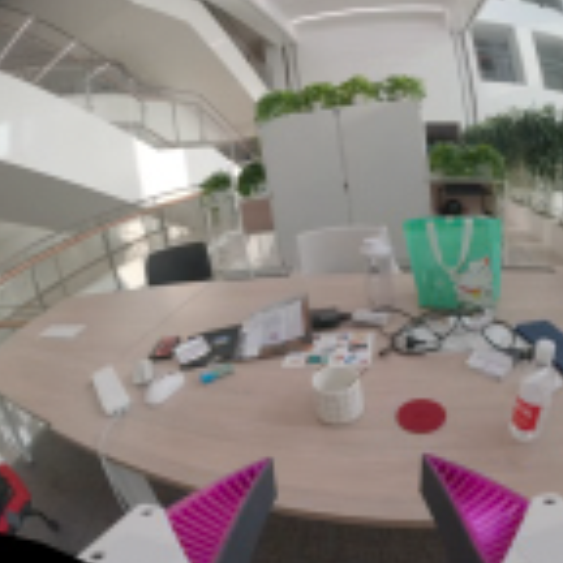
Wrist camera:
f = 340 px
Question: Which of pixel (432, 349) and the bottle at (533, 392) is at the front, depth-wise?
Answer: The bottle at (533, 392)

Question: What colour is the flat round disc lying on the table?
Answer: The disc is dark red.

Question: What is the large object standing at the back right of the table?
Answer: A green bag with handles

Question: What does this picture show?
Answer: A gripper is in front of a cluttered wooden table in a bright, modern building, with items such as a cup, bottles, cables and a bag on it.

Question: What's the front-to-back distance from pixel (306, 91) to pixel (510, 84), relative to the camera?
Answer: 165.6 centimetres

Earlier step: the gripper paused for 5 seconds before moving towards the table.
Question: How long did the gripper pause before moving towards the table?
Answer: It paused for 5 seconds.

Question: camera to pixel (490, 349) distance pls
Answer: 64.8 centimetres

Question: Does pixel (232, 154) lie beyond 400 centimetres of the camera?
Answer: Yep

